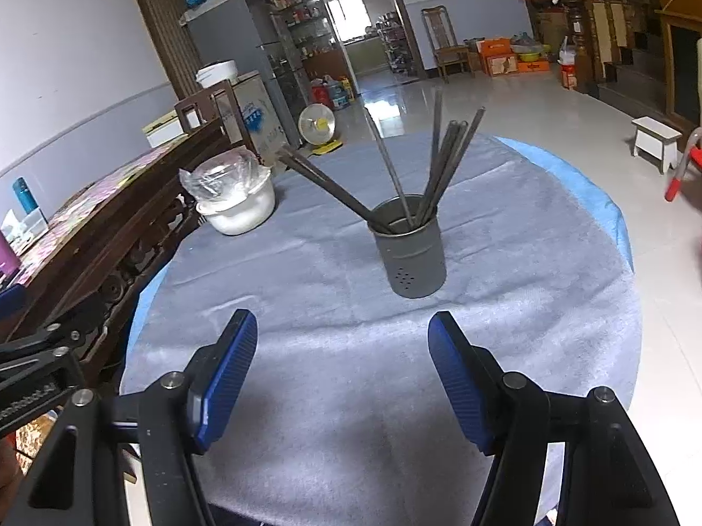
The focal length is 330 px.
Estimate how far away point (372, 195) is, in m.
0.62
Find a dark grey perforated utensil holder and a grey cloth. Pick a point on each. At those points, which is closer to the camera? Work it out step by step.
Dark grey perforated utensil holder: at (414, 261), depth ≈ 34.3 cm
Grey cloth: at (343, 443), depth ≈ 25.2 cm
Depths: 25.2 < 34.3
Closer to the camera: grey cloth
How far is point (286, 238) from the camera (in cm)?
59.0
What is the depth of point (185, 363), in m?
0.40
